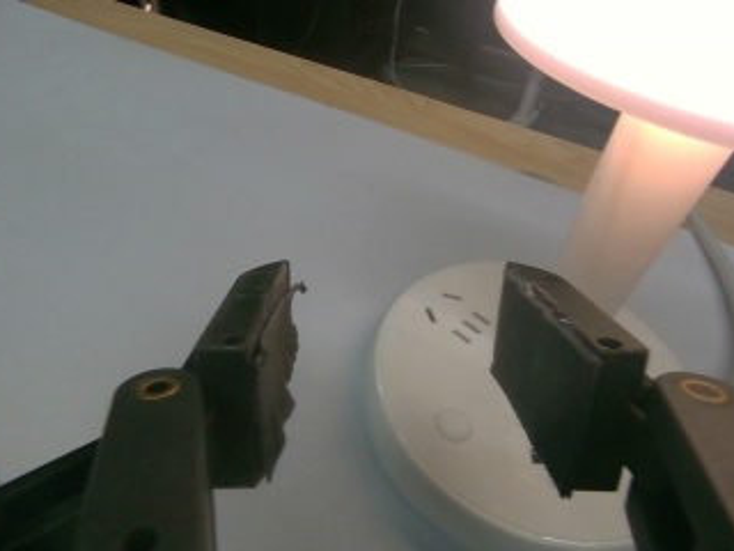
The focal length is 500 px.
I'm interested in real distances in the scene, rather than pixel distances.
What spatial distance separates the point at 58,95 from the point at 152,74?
6.6cm

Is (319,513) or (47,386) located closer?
(319,513)

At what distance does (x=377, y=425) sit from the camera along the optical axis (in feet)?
0.56

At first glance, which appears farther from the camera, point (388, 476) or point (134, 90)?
point (134, 90)

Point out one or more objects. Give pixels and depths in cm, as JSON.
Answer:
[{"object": "round button", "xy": [453, 423], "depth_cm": 16.3}]

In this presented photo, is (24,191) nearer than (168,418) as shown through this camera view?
No

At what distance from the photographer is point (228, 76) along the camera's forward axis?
0.37 m

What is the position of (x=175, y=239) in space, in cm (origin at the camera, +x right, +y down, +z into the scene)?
(-9.8, -1.8, 25.0)

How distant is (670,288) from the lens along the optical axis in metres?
0.26

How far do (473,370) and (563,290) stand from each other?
0.09 meters

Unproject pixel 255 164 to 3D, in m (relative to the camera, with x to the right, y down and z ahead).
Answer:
(-0.068, -0.067, 0.300)

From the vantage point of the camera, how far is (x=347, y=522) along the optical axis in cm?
16.6

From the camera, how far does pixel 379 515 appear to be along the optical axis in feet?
0.55

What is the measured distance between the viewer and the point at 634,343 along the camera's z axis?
0.07 m

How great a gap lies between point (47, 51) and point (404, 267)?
0.34m

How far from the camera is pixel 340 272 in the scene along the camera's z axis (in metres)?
0.24

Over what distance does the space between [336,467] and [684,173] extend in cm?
13.9

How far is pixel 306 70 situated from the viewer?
0.42 m
